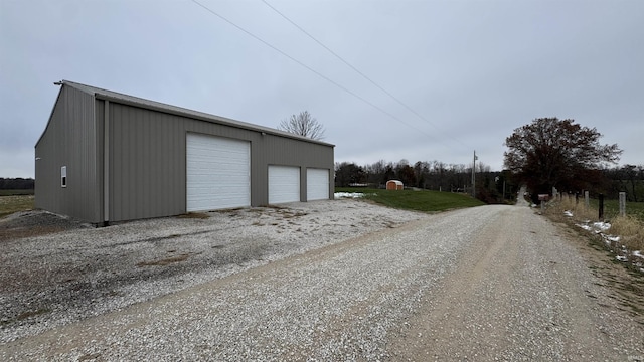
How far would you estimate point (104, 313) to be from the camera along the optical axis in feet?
9.34

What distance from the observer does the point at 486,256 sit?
4965mm

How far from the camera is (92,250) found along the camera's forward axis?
5316 millimetres

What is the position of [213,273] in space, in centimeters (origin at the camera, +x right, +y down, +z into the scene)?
(-163, 139, 411)

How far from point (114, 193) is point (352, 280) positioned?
8.19 metres

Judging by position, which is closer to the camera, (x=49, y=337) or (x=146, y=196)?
(x=49, y=337)

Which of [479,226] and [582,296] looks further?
[479,226]

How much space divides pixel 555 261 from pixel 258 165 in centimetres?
1118

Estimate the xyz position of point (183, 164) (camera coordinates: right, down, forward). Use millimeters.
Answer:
(-5084, -610, 10016)

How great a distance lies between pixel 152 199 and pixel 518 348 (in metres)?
10.1

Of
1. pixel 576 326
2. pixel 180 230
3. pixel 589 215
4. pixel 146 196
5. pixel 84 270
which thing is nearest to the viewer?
pixel 576 326

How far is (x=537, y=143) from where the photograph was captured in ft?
107

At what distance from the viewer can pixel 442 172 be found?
187 feet

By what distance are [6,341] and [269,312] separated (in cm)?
222

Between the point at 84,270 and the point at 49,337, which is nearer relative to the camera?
the point at 49,337

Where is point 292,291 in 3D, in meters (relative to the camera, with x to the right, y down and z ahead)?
(-0.37, 1.36, 3.36)

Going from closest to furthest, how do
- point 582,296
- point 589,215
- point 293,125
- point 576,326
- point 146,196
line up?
point 576,326 → point 582,296 → point 146,196 → point 589,215 → point 293,125

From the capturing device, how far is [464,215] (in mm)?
12094

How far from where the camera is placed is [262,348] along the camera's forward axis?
2195 mm

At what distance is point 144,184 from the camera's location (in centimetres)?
897

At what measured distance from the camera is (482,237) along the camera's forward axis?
6730 millimetres

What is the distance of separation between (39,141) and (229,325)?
17937mm

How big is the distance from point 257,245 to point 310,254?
1.37 m
